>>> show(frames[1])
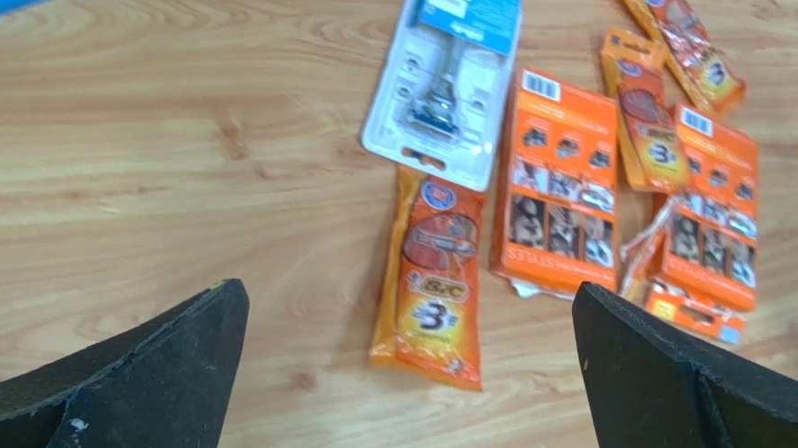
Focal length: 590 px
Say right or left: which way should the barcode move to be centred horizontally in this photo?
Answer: left
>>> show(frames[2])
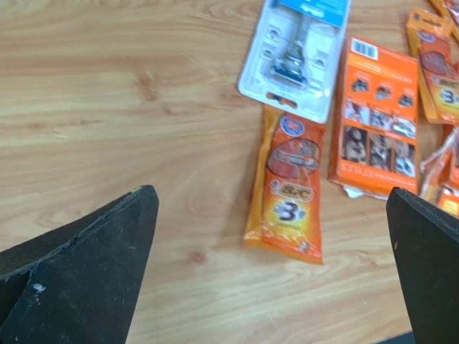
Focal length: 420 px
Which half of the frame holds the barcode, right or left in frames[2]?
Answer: right
